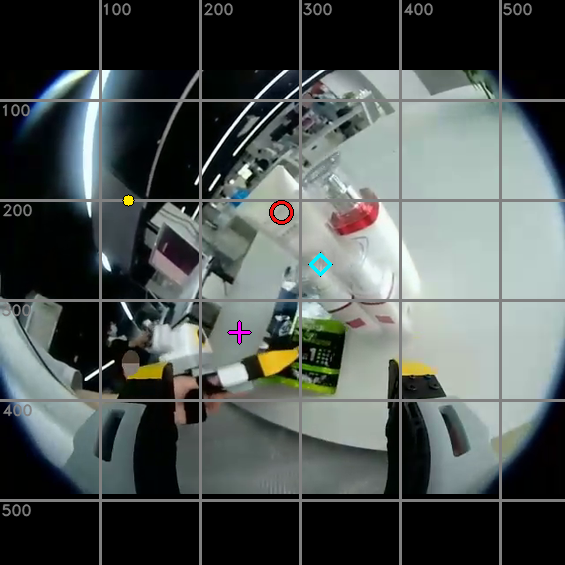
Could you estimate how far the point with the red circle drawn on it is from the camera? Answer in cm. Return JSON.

{"estimate_cm": 14.2}

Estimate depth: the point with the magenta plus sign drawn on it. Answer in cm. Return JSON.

{"estimate_cm": 45.8}

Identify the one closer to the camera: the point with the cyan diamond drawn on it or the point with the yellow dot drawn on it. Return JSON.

{"estimate": "point with the cyan diamond drawn on it"}

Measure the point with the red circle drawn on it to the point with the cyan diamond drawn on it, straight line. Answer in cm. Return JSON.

{"estimate_cm": 5.2}

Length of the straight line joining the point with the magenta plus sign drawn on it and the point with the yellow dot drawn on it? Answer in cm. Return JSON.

{"estimate_cm": 57.3}

